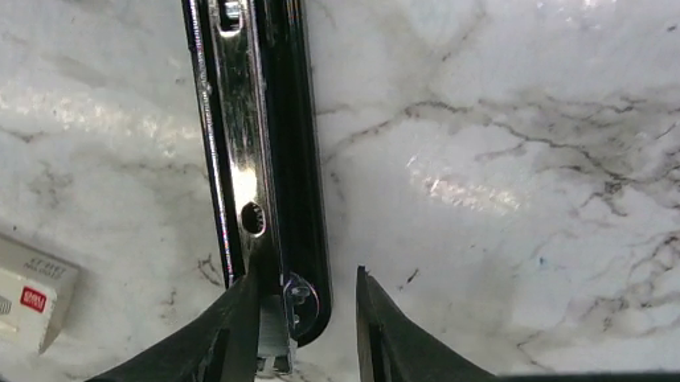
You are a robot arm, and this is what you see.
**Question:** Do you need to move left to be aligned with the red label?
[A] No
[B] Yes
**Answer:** B

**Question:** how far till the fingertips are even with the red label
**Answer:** 0.4 inches

